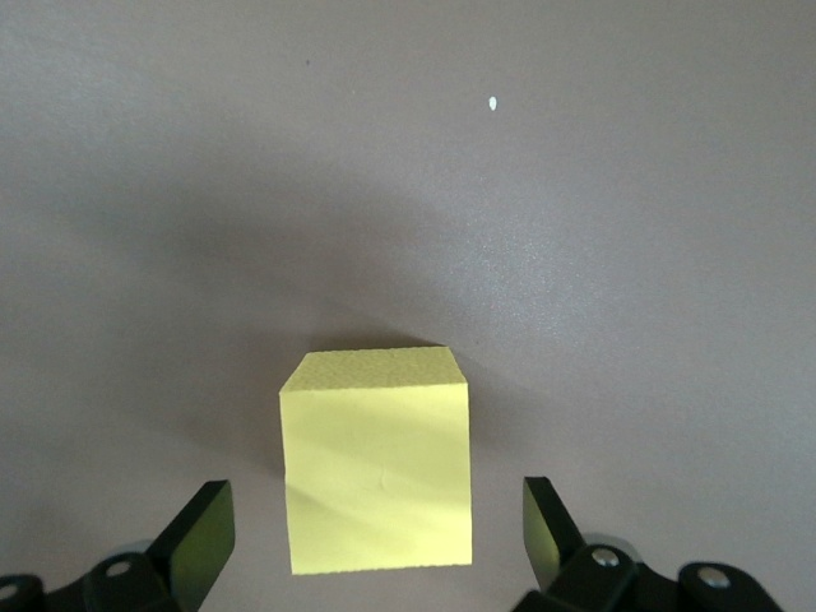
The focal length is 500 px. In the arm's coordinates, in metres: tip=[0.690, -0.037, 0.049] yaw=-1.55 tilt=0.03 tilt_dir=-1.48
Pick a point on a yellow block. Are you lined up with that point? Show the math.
Yellow block: at (375, 420)
Spot straight below the gripper: (378, 487)
Offset right in the picture ≈ 0.000 m
Offset up in the picture ≈ 0.025 m
Picture right, in the arm's axes = (cos(yaw), sin(yaw)) = (cos(-1.55), sin(-1.55)) = (0.021, -1.000)
Picture up, in the arm's axes = (-sin(yaw), cos(yaw)) = (1.000, 0.021)
Move = offset right * picture right + offset up * picture up = 0.000 * (0.021, -1.000) + 0.025 * (1.000, 0.021) = (0.025, 0.001) m
Goal = tip + move = (0.690, -0.037) + (0.025, 0.001) = (0.715, -0.036) m
Distance to move = sqrt(0.025^2 + 0.001^2) = 0.025 m
Lined up (within 0.02 m)? 0.025 >= 0.02, so no
